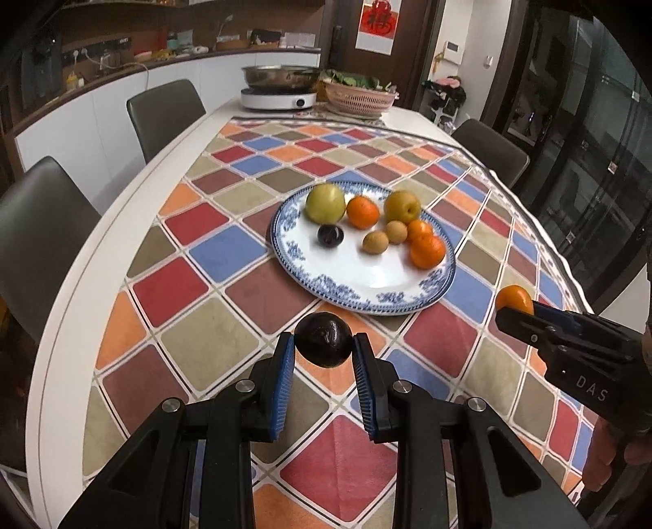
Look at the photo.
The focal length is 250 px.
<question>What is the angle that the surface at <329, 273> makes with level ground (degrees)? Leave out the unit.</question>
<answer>14</answer>
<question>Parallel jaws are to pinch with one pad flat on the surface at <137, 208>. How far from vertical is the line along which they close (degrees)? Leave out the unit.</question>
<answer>0</answer>
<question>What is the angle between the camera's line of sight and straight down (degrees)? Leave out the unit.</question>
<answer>42</answer>
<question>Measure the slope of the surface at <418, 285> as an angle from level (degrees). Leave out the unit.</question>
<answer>20</answer>
